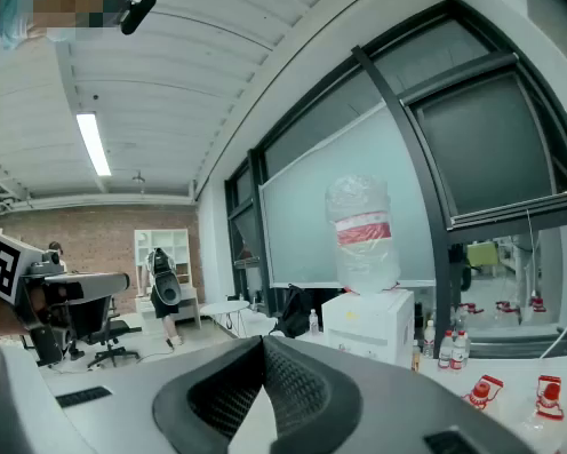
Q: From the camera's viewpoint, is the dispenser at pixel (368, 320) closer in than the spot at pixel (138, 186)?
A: yes
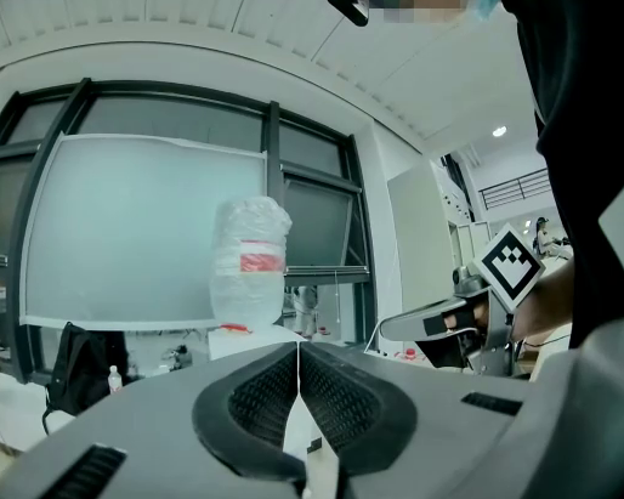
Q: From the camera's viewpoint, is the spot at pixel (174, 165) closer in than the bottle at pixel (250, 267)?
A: no
